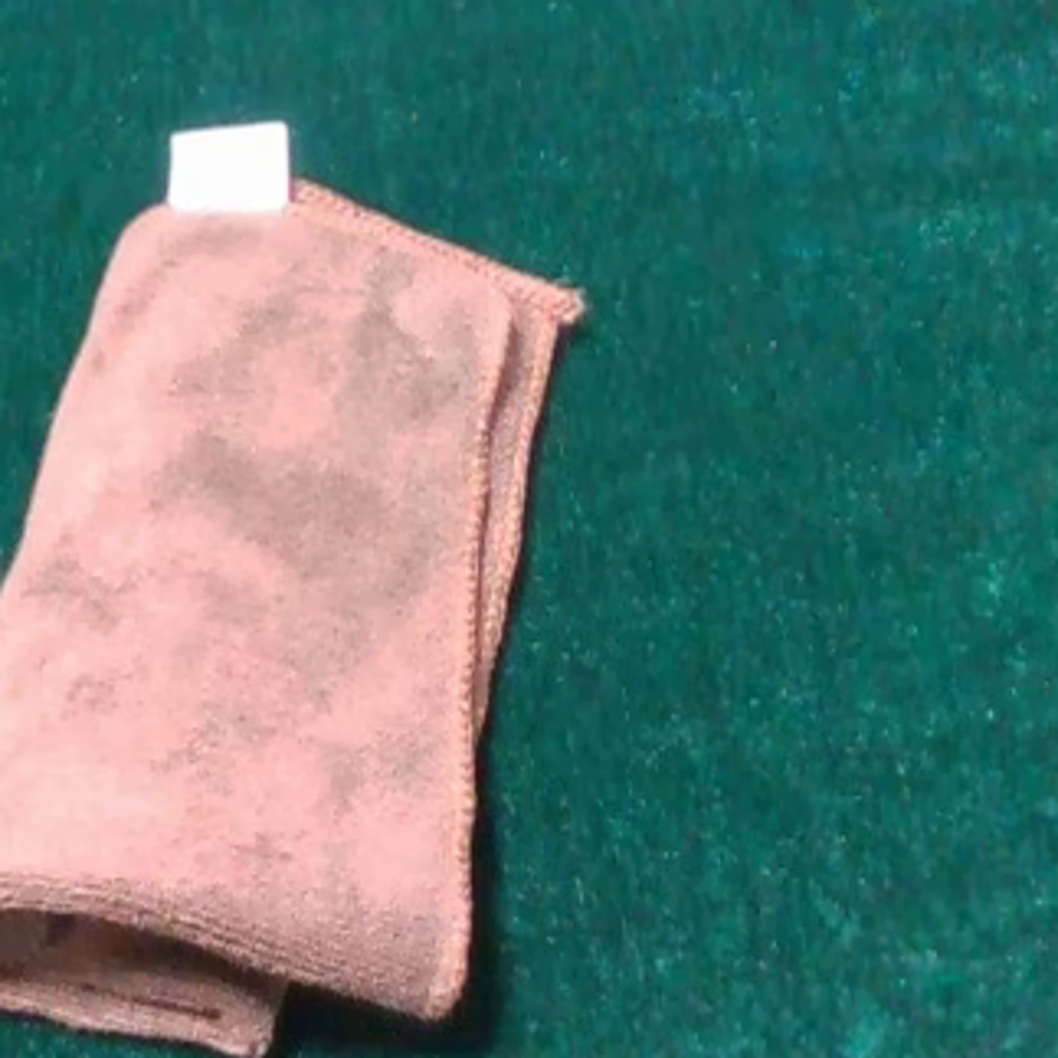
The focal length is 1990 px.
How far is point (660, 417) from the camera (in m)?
0.431
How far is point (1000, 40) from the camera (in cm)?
49.0
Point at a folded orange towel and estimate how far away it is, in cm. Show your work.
Location: (257, 607)
Edges: (169, 1040), (356, 206)
Size in the image = √((356 - 169)² + (1040 - 206)²) = 855 px
Real size ≈ 17.5 cm
Distance from the camera = focal length × real size / size in the image = 1990 × 17.5 / 855 = 40.7 cm
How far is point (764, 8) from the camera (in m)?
0.493
